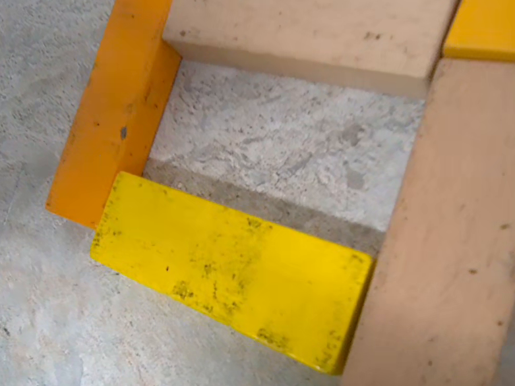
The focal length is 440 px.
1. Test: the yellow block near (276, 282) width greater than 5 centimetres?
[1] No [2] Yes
[1] No
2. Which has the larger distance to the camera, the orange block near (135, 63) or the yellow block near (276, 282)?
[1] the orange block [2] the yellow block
[1] the orange block
